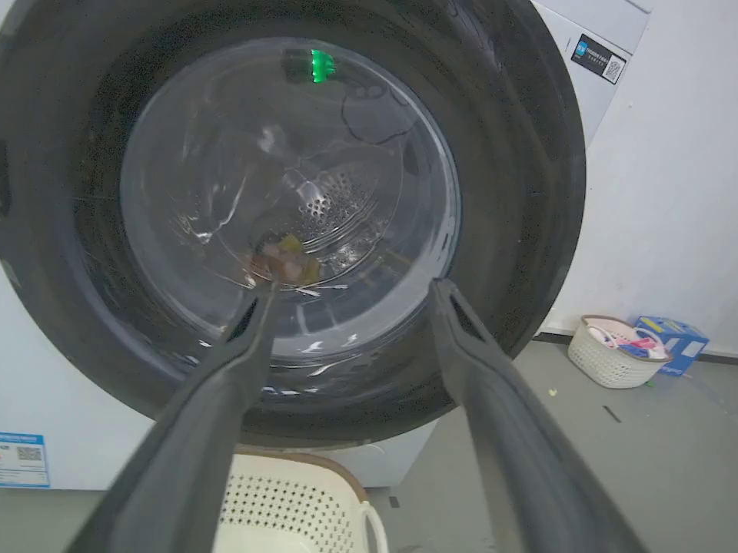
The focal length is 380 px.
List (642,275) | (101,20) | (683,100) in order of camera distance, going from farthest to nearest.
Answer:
(642,275), (683,100), (101,20)

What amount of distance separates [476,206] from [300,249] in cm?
19.3

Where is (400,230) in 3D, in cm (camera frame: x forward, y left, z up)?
(41.9, -3.5, 5.1)

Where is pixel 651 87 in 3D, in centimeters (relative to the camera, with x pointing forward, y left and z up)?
(99.4, -77.1, 51.8)

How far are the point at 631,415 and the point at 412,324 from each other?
107.5cm

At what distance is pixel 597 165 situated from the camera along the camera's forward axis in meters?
1.048

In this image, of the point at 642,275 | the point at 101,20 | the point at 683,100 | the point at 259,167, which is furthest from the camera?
the point at 642,275

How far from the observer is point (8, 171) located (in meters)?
0.259

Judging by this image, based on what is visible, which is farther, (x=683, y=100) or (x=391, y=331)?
(x=683, y=100)

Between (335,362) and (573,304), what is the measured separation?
1152mm

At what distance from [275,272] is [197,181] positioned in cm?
12.7

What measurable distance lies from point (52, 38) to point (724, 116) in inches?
62.22

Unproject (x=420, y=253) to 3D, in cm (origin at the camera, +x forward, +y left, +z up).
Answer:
(41.4, -5.6, 2.5)

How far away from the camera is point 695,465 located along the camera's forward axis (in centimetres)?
99.1

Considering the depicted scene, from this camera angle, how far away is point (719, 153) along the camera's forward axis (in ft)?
3.777

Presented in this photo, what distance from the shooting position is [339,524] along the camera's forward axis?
20.50 inches

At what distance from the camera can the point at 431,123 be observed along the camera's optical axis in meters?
0.341

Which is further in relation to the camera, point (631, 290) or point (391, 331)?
point (631, 290)

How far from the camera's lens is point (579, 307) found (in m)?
1.317

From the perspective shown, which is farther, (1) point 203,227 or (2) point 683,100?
(2) point 683,100

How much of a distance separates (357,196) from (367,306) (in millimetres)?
127

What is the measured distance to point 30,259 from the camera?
296 millimetres

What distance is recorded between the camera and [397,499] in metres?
0.671
